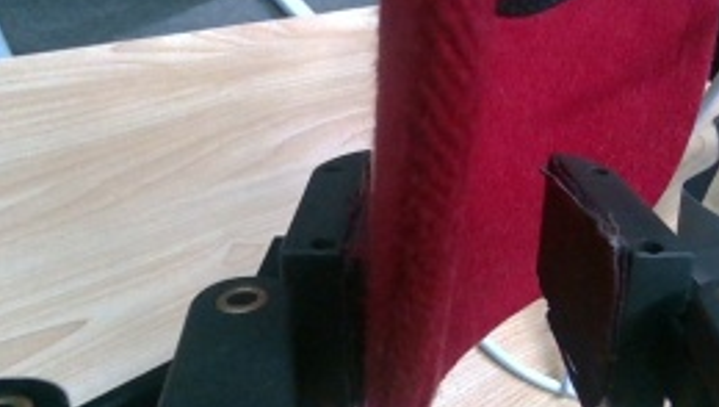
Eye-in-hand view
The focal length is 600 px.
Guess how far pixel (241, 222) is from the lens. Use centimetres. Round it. 31 cm.
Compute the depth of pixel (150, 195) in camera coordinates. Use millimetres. 312 mm.
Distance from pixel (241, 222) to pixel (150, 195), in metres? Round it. 0.05 m.
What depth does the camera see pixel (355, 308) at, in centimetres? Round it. 8 cm.
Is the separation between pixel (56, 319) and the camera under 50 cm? Yep.
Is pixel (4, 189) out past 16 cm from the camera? Yep.
